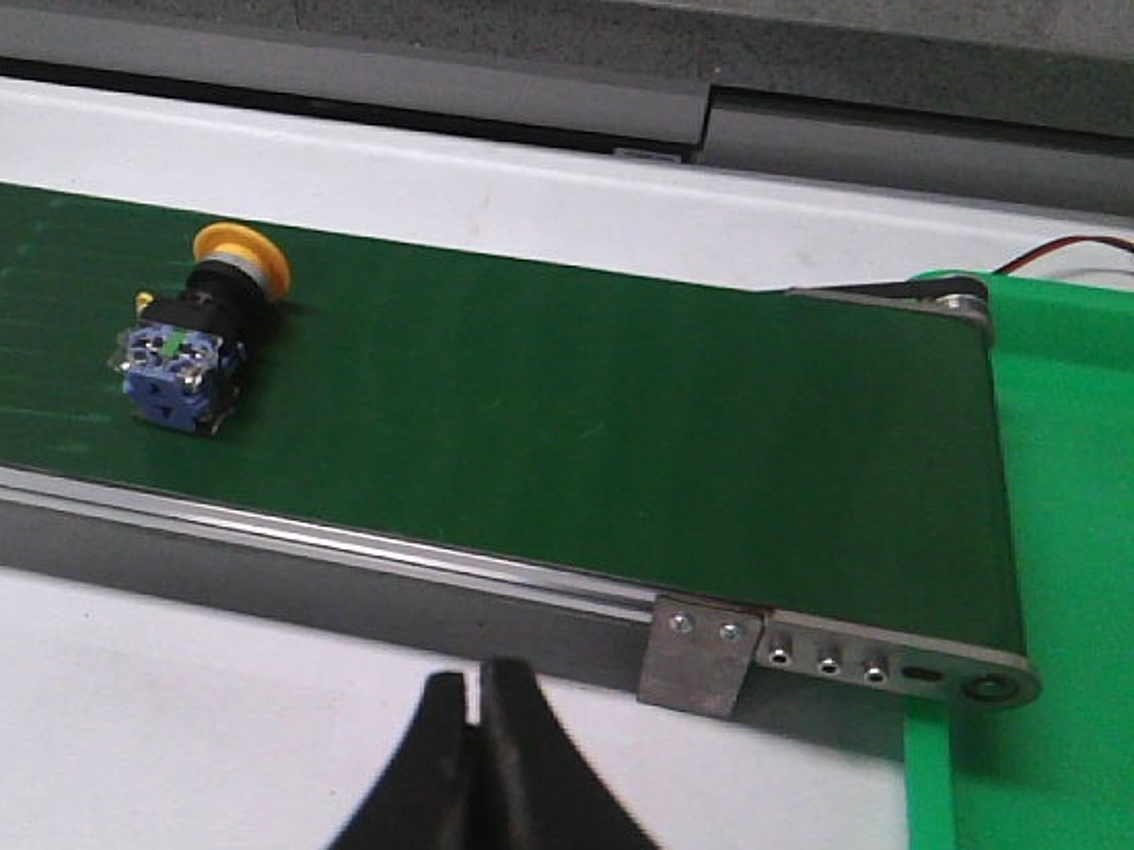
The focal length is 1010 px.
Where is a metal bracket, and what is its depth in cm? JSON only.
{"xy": [709, 653], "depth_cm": 32.8}
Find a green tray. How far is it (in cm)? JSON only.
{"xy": [1050, 616], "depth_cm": 38.6}
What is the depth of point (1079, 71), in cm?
46.9
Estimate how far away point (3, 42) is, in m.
0.603
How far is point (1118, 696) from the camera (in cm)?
36.4
